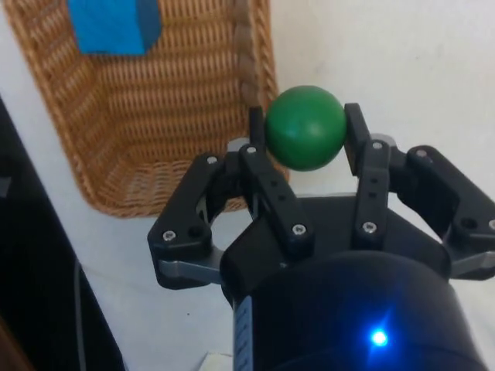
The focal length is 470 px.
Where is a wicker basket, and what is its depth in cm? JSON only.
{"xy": [133, 117], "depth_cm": 43.8}
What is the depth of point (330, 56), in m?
0.404
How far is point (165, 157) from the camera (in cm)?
46.4
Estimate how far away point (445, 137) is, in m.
0.441
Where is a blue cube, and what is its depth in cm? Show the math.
Position in the image: (117, 27)
Endpoints: (73, 27), (161, 27)
Apparent size = 161 - 73 = 88 px
Physical size ≈ 6.8 cm
Depth = focal length × physical size / apparent size = 470 × 6.8 / 88 = 36.3 cm
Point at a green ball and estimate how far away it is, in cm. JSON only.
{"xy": [305, 127], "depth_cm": 20.0}
